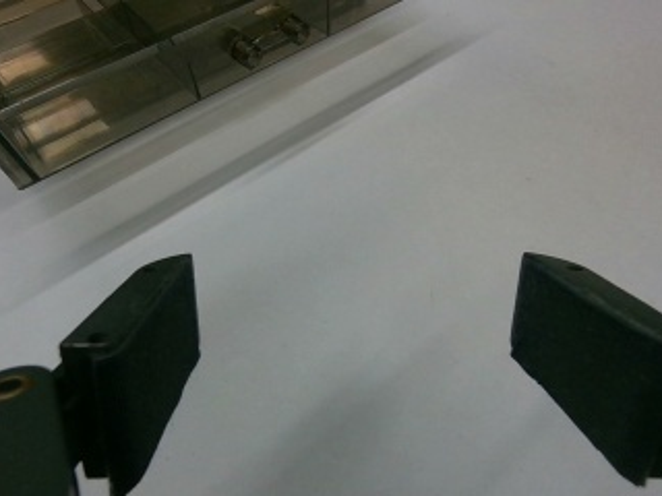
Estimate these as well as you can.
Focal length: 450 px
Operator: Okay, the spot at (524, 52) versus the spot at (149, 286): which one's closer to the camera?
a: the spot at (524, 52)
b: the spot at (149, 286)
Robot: b
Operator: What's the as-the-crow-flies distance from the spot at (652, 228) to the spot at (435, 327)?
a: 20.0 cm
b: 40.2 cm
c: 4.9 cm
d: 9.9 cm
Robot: d
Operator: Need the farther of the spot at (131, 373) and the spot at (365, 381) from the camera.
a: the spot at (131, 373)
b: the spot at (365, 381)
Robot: b
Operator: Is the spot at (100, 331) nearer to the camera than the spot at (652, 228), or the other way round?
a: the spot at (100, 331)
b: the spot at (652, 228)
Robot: a
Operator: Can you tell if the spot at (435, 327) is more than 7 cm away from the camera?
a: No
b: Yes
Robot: b
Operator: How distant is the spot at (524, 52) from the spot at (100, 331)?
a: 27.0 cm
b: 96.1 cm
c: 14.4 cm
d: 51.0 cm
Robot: a
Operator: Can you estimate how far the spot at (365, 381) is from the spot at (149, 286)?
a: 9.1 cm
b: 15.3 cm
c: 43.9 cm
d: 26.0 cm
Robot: a
